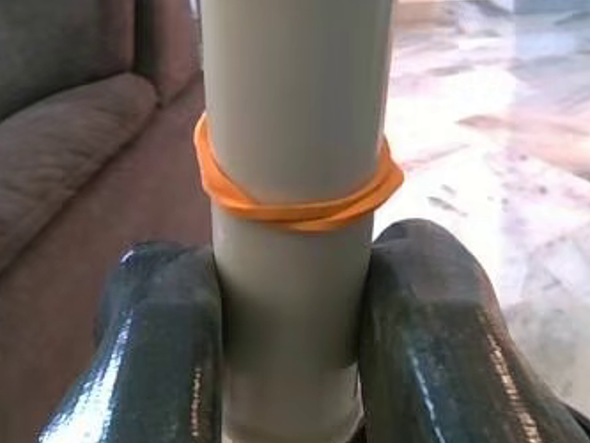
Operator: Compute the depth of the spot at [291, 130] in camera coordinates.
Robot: 7.5 centimeters
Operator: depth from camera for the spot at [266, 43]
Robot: 7.1 centimeters
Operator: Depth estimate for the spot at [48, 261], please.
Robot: 87.7 centimeters
